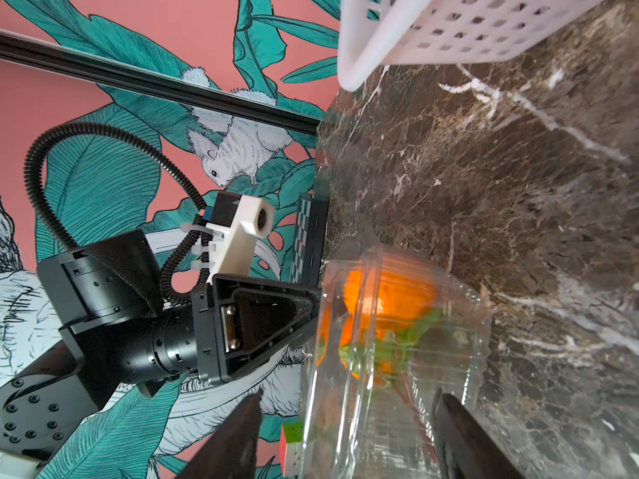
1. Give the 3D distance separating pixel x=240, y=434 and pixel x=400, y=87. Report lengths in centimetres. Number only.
34.1
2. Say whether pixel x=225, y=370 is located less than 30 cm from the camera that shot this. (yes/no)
yes
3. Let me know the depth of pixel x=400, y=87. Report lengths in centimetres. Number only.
31.6
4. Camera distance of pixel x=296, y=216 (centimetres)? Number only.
65.9
